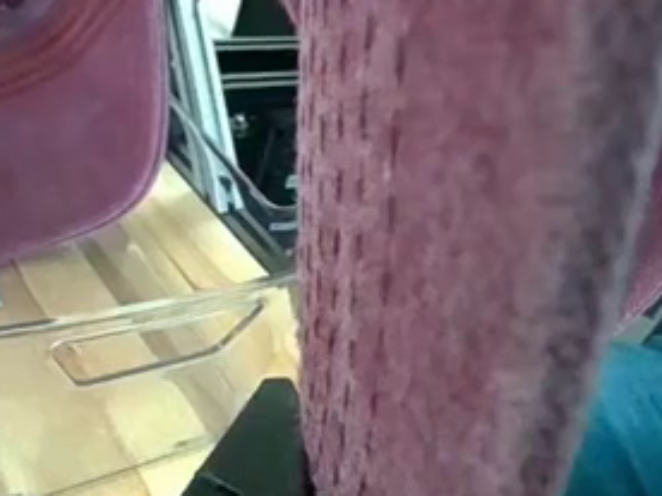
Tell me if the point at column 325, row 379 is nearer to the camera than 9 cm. yep
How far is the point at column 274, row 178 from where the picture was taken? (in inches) 25.1 in, roughly.
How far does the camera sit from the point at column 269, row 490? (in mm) 73 mm.
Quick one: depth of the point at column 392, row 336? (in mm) 62 mm or so.
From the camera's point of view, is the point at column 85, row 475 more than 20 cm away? yep
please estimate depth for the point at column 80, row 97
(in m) Approximately 0.354 m.
